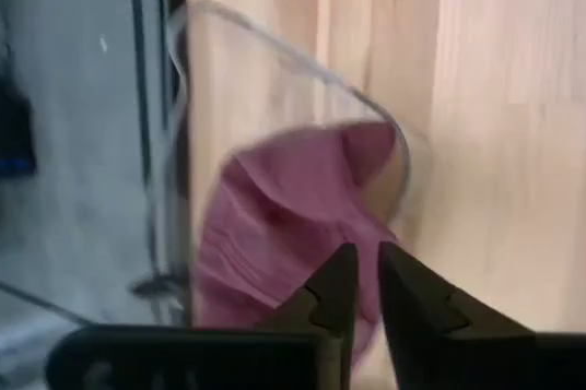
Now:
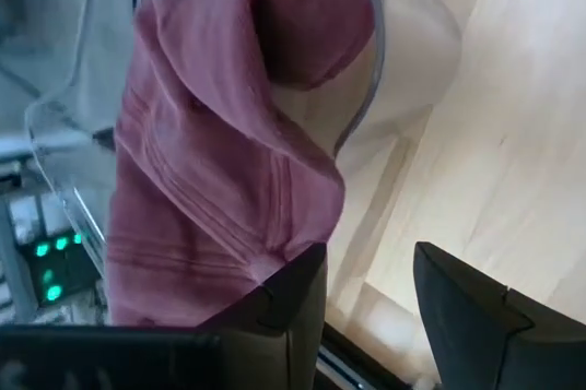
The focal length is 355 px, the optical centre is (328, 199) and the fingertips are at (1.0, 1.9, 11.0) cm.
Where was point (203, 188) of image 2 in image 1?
[292, 277]
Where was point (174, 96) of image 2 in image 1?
[256, 218]
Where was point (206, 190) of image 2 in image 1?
[294, 278]
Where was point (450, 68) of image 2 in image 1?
[429, 164]
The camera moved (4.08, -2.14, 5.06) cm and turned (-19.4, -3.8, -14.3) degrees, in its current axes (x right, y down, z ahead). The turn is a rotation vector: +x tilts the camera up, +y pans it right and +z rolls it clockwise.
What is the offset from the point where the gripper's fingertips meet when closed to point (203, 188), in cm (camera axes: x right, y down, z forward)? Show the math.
Match in image 1: (292, 277)
Lens distortion: small
With the camera's turn undone = (292, 277) rotated by (19.4, 3.8, 14.3) degrees = (313, 148)
Shift in x = 313 - 203 = 110 px
Pixels from centre = 313 - 328 = -15 px
Depth = (focal length · move right - pixels from centre · move ahead) / shift = (355 · 4.08 - (-15) · 5.06) / 110 = (1448.4 - (-75.9)) / 110 = 1524.3 / 110 = 13.9 cm
Right of the camera = (x - centre x) · depth / focal length = (203 - 328) · 13.9 / 355 = -4.9 cm
Down from the camera = (y - centre y) · depth / focal length = (188 - 199) · 13.9 / 355 = -0.4 cm
Offset = (right, down, depth) - fingertips = (-4.9, -0.4, 13.9) - (1.0, 1.9, 11.0) = (-5.9, -2.3, 2.9) cm
Would the fingertips close on that exact spot? no
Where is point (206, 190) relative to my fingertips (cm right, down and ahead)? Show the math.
Match in image 1: (294, 278)
Lens distortion: small
With the camera's turn undone = (294, 278) rotated by (19.4, 3.8, 14.3) degrees = (315, 150)
Shift in x = 315 - 206 = 109 px
Pixels from centre = 315 - 328 = -13 px
Depth = (focal length · move right - pixels from centre · move ahead) / shift = (355 · 4.08 - (-13) · 5.06) / 109 = (1448.4 - (-65.78)) / 109 = 1514.18 / 109 = 13.9 cm
Right of the camera = (x - centre x) · depth / focal length = (206 - 328) · 13.9 / 355 = -4.8 cm
Down from the camera = (y - centre y) · depth / focal length = (190 - 199) · 13.9 / 355 = -0.4 cm
Offset = (right, down, depth) - fingertips = (-4.8, -0.4, 13.9) - (1.0, 1.9, 11.0) = (-5.8, -2.3, 2.9) cm
Would the fingertips close on that exact spot? no
